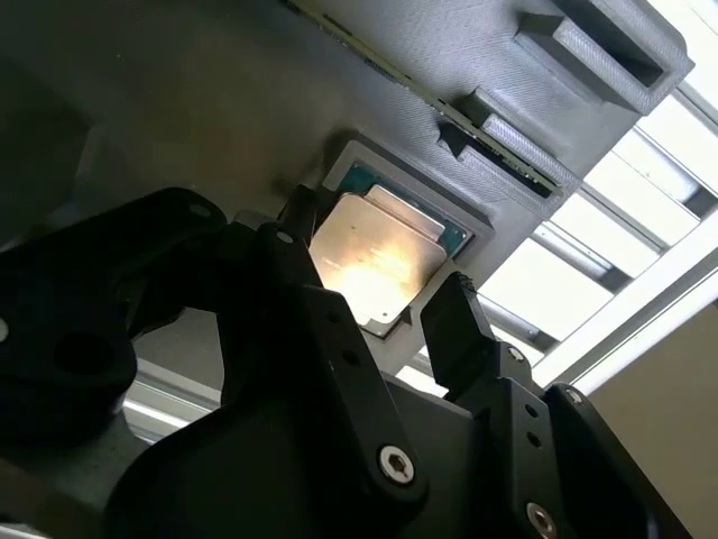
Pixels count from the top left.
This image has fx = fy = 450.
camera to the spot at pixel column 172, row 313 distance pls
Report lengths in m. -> Around 0.096m.
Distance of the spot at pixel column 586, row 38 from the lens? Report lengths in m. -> The camera is 0.106m from the spot at pixel column 586, row 38.
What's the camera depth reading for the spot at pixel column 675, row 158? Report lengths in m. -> Estimated at 0.153m.
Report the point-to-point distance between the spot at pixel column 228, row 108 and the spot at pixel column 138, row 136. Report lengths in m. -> It's about 0.031m.
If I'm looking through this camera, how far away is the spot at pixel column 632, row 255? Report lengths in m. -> About 0.174m from the camera.
